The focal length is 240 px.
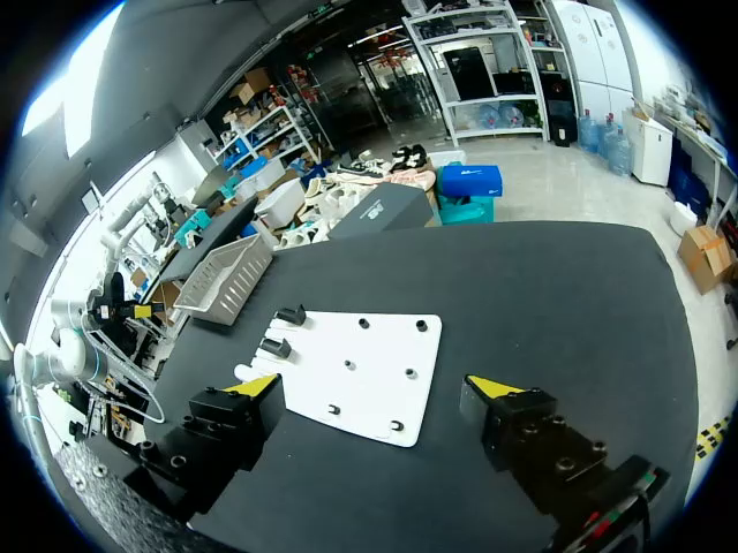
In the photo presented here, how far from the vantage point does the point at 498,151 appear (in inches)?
84.45

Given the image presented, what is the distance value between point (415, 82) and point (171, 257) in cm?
437.6

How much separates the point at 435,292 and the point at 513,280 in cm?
11.3

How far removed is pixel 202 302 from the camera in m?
0.674

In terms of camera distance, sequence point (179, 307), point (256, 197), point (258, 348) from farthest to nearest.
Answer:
point (256, 197) → point (179, 307) → point (258, 348)

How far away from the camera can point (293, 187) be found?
1762 mm

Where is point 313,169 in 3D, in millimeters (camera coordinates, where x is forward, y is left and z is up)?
(3108, 870, 1714)

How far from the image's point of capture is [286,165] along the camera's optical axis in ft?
10.792

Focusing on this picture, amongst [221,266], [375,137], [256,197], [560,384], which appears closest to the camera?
[560,384]

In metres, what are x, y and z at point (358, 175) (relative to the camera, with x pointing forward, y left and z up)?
(1.145, 0.081, 0.582)

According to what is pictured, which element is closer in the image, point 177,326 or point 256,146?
point 177,326

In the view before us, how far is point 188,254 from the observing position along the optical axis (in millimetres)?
1408

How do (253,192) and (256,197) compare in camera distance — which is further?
(253,192)

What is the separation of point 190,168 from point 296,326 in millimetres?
5155

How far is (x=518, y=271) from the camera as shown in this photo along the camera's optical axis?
0.978ft

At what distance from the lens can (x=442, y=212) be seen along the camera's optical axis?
4.017ft

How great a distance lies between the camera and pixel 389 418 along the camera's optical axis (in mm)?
238

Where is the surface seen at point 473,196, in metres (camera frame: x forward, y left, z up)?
(1.157, -0.531, 0.498)

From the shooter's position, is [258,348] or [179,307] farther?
[179,307]

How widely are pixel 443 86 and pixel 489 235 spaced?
112.74 inches

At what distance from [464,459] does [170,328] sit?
3.539 metres

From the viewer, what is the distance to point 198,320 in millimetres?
603

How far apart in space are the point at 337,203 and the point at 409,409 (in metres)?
0.944
